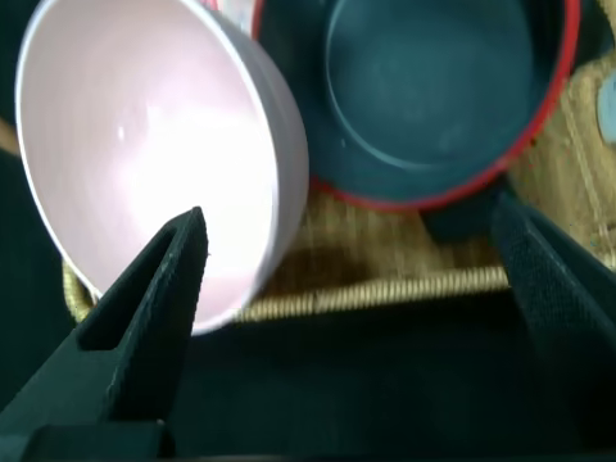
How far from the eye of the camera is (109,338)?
0.268 feet

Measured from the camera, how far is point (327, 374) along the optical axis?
25.7 cm

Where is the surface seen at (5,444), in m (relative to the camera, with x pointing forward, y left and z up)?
(0.064, 0.046, -0.033)

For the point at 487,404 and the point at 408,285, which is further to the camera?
the point at 487,404

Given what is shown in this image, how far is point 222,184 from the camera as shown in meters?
0.221

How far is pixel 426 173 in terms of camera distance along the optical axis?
23.7 cm

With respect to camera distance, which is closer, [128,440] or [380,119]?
[128,440]

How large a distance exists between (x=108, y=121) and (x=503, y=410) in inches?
10.61

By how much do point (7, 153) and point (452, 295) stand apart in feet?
1.119

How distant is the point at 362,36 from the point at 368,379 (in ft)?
0.694

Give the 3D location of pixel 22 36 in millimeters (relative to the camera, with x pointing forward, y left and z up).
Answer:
(335, 230, 157)

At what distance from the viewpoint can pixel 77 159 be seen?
0.685 ft

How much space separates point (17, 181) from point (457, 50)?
1.060 feet

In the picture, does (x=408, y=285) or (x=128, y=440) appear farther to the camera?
(x=408, y=285)

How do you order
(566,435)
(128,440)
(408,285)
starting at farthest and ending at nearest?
(566,435) > (408,285) > (128,440)

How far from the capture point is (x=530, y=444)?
0.763 ft

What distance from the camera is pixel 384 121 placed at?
10.00 inches

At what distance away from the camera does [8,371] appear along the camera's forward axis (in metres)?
0.287

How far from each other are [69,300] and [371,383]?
6.92 inches

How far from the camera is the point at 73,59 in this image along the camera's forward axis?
0.188 metres

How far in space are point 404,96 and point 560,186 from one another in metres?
0.110

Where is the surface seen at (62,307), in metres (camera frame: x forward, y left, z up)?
(0.291, 0.171, -0.053)

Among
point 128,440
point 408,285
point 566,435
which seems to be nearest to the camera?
point 128,440
